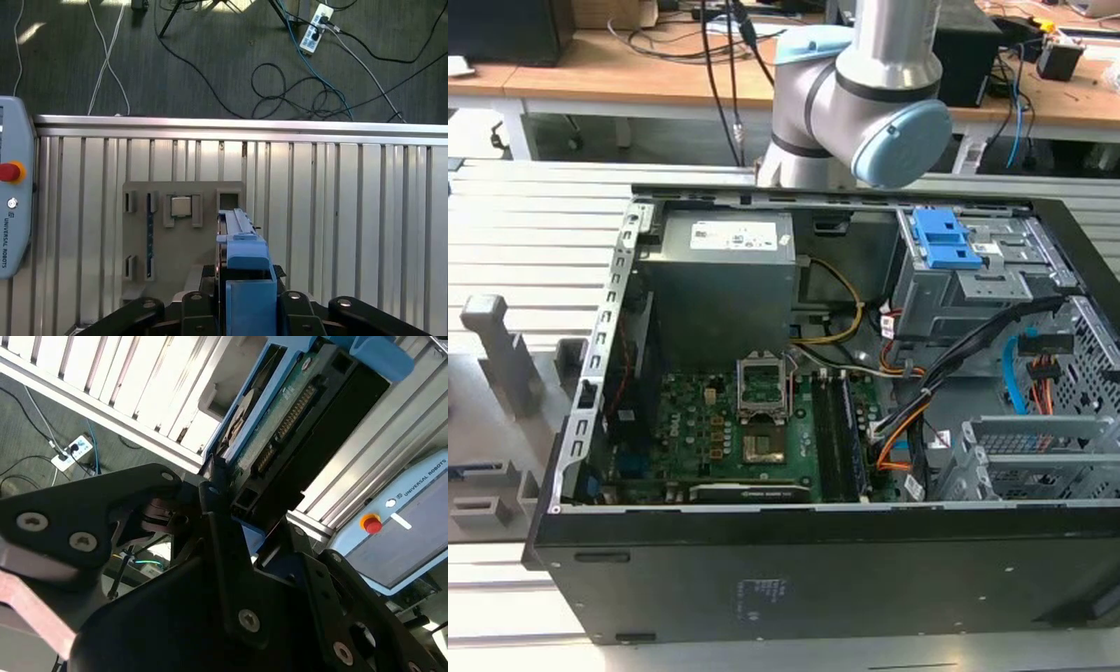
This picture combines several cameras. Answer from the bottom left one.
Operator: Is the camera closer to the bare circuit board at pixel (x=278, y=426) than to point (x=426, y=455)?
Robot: Yes.
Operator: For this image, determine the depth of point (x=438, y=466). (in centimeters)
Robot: I'd say 45.5 cm.
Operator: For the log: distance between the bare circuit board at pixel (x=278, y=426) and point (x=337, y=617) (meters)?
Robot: Somewhere around 0.070 m.
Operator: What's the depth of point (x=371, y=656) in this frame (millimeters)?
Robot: About 89 mm.
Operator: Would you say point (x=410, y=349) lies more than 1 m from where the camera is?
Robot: No.
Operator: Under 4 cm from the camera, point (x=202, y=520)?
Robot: No.
